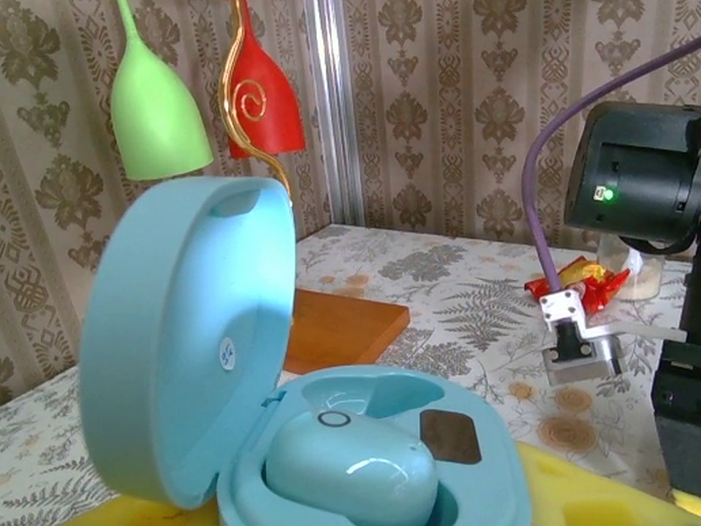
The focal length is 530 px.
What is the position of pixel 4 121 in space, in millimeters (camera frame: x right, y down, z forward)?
(-302, -123, 474)

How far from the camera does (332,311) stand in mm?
542

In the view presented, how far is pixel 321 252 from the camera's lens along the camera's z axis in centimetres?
75.1

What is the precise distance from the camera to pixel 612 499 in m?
0.07

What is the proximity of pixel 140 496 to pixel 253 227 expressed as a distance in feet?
0.15

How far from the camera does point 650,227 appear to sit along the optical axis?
0.27m

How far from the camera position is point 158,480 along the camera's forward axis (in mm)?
54

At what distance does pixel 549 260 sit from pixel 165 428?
0.935 feet

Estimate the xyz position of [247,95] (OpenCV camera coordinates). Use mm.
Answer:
(-88, -144, 465)

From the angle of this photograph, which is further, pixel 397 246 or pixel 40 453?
pixel 397 246

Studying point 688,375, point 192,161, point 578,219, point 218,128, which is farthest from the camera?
point 218,128

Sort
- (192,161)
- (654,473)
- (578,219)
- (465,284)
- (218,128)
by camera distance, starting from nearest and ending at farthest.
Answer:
(578,219) < (654,473) < (192,161) < (465,284) < (218,128)

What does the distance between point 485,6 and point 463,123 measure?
148 millimetres

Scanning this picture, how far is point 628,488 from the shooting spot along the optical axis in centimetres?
6.9

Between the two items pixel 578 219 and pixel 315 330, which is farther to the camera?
pixel 315 330

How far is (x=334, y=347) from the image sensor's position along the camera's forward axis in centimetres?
47.7

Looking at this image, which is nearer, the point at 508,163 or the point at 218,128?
the point at 218,128

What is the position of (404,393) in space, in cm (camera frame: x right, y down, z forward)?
(1.0, 2.4, 9.7)

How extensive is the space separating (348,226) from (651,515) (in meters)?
0.84

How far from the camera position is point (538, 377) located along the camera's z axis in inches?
16.80

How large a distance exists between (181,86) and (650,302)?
19.68 inches

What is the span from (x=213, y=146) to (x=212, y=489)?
64.9 cm

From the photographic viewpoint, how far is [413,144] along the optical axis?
2.624ft
